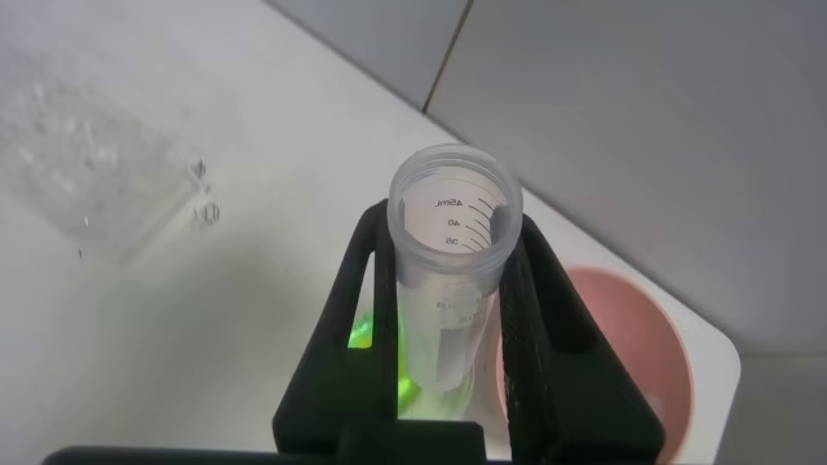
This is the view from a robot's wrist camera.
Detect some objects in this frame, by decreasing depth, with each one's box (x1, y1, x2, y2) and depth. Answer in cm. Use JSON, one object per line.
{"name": "pink bowl", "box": [496, 269, 693, 464], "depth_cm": 32.4}
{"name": "clear plastic tray", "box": [0, 48, 198, 261], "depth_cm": 32.0}

